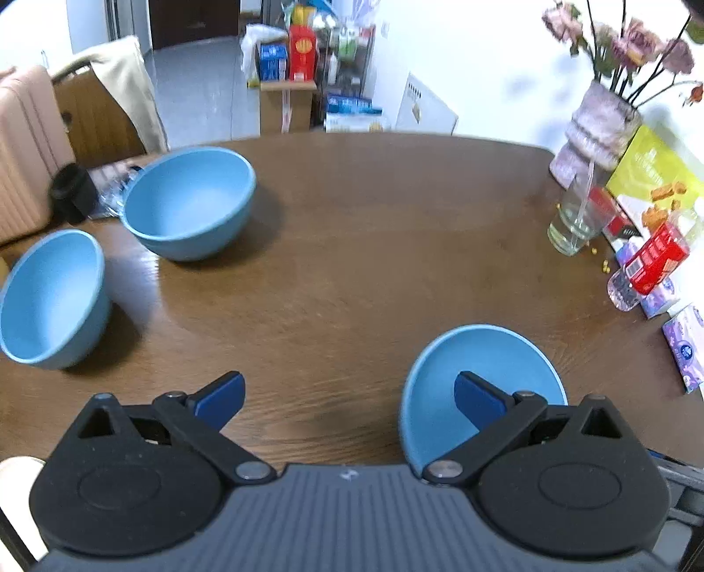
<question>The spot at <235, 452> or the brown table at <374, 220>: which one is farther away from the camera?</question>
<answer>the brown table at <374, 220></answer>
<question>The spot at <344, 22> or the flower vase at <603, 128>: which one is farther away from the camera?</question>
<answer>the spot at <344, 22></answer>
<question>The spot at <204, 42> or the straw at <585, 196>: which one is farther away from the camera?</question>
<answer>the spot at <204, 42></answer>
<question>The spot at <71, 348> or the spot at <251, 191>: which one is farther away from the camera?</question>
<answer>the spot at <251, 191></answer>
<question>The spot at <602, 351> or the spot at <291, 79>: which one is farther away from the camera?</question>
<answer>the spot at <291, 79></answer>
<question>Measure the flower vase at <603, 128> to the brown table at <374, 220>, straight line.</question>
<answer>47.5 centimetres</answer>
